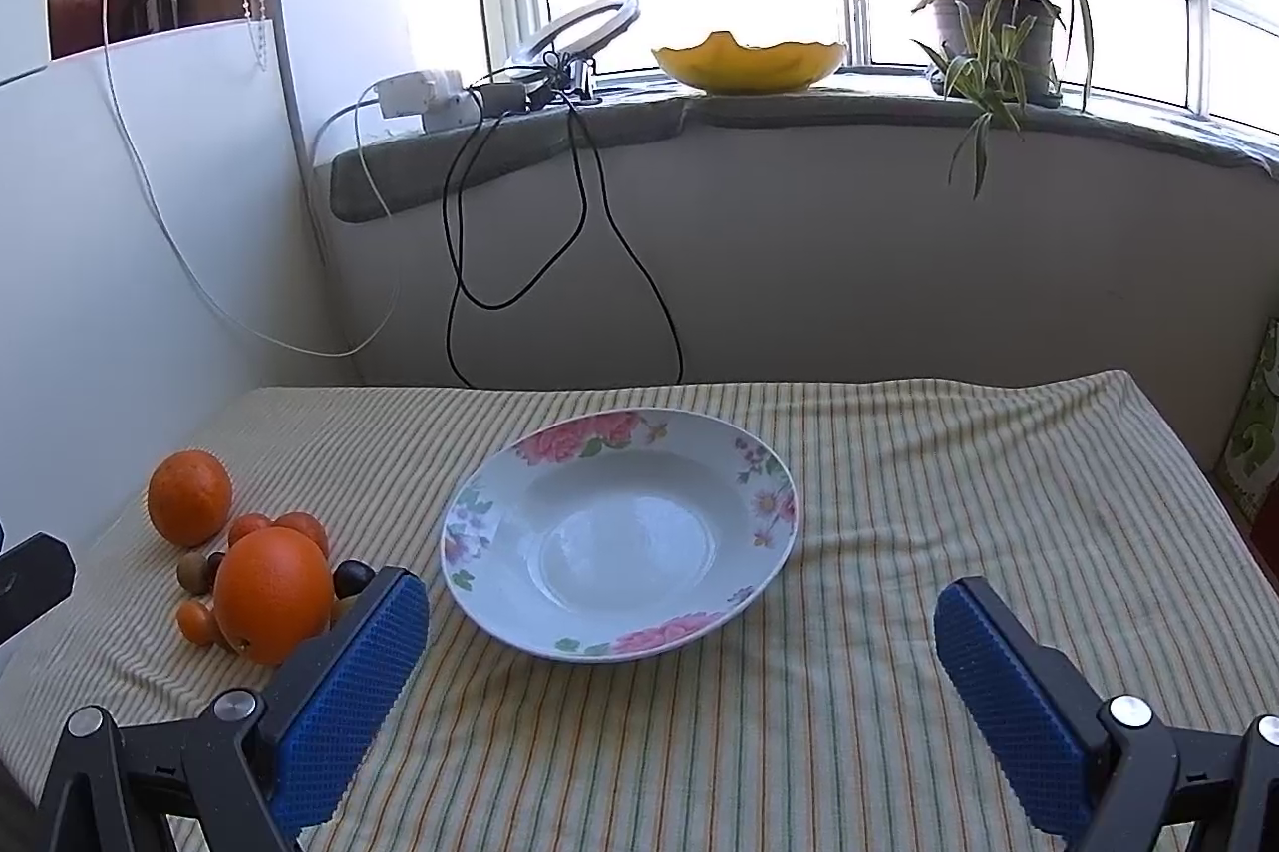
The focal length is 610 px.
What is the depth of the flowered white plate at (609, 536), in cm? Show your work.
Physical span ≈ 16.9 cm
Edge pixels: (441, 559), (796, 511)
Span in the image = √((796 − 441)² + (559 − 511)²) = 358 px
Distance = focal length × physical span ÷ span in the image = 610 × 16.9 ÷ 358 = 28.8 cm
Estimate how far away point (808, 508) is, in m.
0.32
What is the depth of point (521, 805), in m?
0.19
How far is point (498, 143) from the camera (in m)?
0.54
